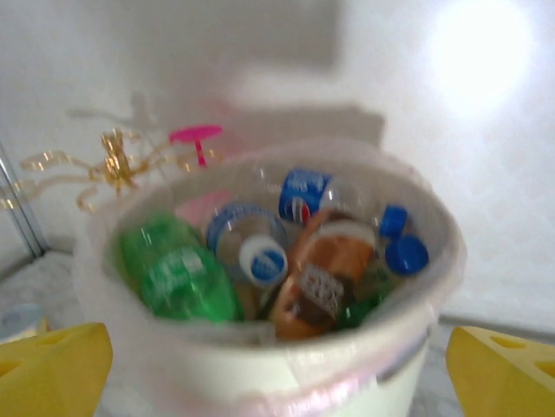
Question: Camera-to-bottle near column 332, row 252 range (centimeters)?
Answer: About 25.1 cm

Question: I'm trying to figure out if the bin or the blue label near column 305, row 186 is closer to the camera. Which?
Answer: The bin

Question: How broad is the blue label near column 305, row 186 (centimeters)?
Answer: About 3.7 cm

